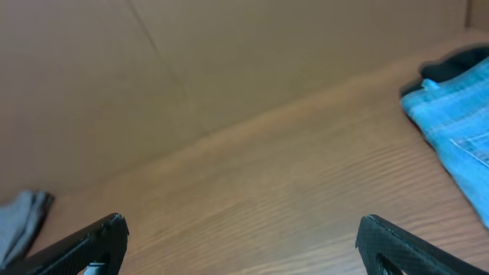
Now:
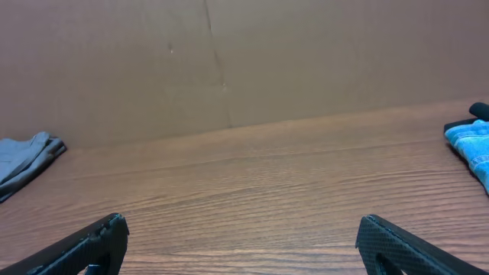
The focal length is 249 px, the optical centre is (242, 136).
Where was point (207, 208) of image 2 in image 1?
[207, 233]
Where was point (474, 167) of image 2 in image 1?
[427, 135]
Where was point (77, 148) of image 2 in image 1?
[65, 195]
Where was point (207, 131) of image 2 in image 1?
[185, 144]
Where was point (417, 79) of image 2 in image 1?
[368, 45]
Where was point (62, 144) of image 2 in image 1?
[48, 196]
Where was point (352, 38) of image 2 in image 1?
[298, 23]
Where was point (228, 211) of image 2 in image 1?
[227, 232]
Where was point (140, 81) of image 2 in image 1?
[103, 118]
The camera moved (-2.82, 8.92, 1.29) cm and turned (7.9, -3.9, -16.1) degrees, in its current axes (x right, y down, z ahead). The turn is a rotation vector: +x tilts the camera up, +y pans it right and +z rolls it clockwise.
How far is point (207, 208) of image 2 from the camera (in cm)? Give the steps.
In image 1: (207, 233)
Lens distortion: small
With the camera's turn undone = (207, 233) rotated by (-7.9, 3.9, 16.1) degrees = (191, 261)
Disparity in y = 261 - 208 = 53 px
Pixels from centre = 261 - 136 = 125 px
Depth = (focal length * move down - pixels from centre * move ahead) / disparity = (249 * 8.92 - 125 * 1.29) / 53 = (2221.08 - 161.25) / 53 = 2059.83 / 53 = 38.9 cm
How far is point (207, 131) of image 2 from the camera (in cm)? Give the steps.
In image 1: (185, 144)
Lens distortion: small
With the camera's turn undone = (185, 144) rotated by (-7.9, 3.9, 16.1) degrees = (197, 164)
Disparity in y = 164 - 131 = 33 px
Pixels from centre = 164 - 136 = 28 px
Depth = (focal length * move down - pixels from centre * move ahead) / disparity = (249 * 8.92 - 28 * 1.29) / 33 = (2221.08 - 36.12) / 33 = 2184.96 / 33 = 66.2 cm
